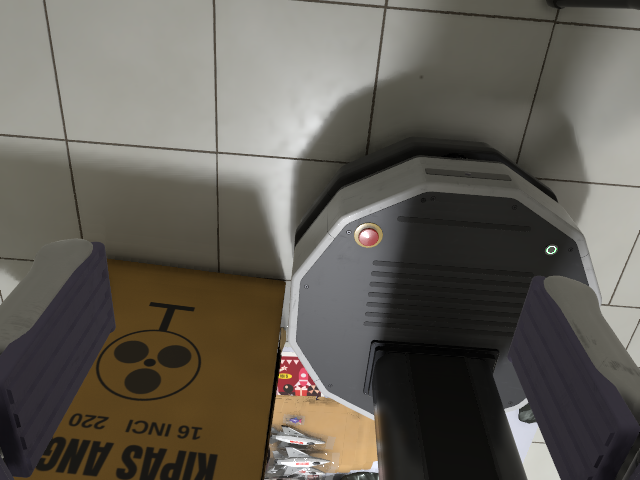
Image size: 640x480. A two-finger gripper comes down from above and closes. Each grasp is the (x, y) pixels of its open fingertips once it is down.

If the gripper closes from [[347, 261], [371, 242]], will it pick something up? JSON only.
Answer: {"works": false, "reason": "finger_hits_object"}

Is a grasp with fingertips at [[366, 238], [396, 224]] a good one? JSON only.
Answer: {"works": false, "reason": "finger_hits_object"}

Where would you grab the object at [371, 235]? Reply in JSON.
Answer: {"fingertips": [[356, 246], [380, 226]]}

